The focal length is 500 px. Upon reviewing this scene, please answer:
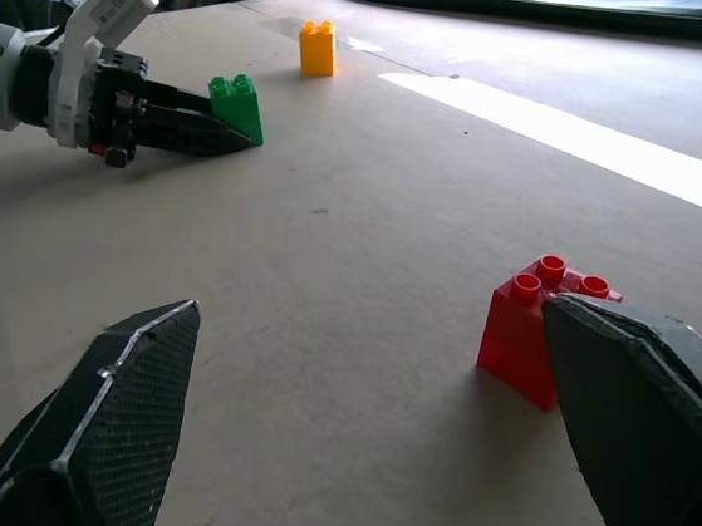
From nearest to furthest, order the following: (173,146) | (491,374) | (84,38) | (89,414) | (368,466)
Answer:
1. (89,414)
2. (368,466)
3. (491,374)
4. (84,38)
5. (173,146)

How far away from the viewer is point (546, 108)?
400 mm

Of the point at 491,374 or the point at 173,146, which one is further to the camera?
the point at 173,146

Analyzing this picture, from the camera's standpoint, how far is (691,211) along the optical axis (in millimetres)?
281

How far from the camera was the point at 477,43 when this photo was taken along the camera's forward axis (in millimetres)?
553

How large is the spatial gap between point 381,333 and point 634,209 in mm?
175

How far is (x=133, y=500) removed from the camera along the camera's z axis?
6.9 cm

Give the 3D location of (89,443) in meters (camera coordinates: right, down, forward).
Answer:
(-0.032, 0.022, 0.059)

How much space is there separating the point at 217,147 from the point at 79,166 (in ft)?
0.307

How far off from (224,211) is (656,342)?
241 mm

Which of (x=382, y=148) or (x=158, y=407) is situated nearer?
(x=158, y=407)

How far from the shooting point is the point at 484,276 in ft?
0.776

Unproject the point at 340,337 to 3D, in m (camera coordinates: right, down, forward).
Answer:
(-0.004, 0.031, 0.208)

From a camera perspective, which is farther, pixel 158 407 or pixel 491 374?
pixel 491 374

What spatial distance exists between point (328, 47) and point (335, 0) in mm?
366

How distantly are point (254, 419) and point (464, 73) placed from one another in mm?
402

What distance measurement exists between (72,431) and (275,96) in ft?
1.318

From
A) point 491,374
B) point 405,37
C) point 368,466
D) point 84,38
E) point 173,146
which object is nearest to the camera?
point 368,466

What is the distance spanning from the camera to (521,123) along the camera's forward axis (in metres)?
0.377

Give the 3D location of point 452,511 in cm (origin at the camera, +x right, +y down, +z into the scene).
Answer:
(3.1, 7.6, 15.2)

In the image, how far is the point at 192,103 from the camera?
32.5cm

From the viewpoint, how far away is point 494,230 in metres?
0.266

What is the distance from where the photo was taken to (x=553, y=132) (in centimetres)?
36.4
